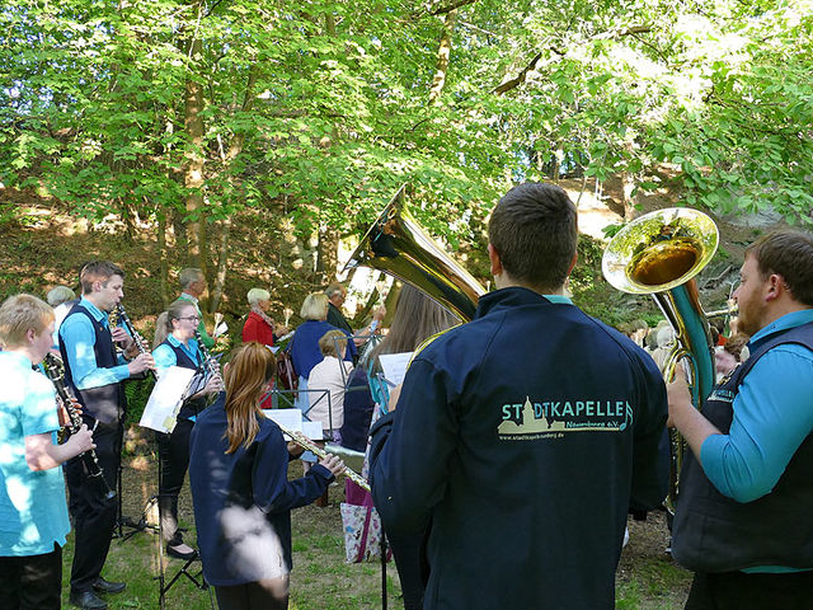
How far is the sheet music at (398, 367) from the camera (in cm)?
285.5
